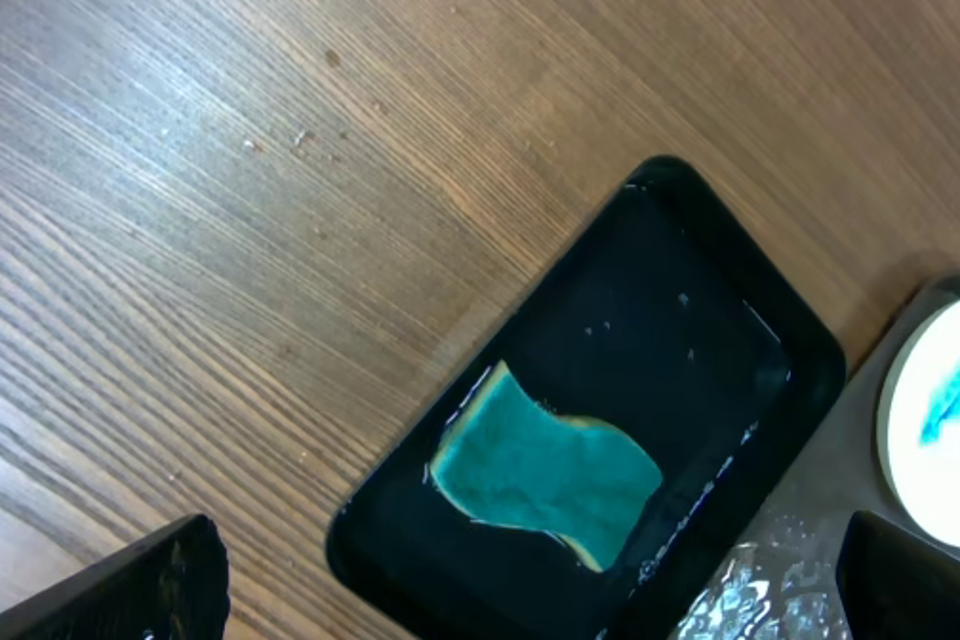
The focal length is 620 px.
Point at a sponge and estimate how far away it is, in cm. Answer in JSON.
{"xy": [543, 484], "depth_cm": 34.4}
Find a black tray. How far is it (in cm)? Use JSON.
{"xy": [675, 298], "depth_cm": 37.3}
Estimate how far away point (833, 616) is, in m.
0.420
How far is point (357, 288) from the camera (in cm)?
31.2
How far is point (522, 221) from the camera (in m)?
0.341
